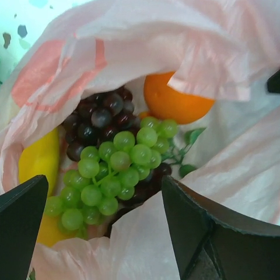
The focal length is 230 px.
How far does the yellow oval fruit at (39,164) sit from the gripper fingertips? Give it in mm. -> 98mm.
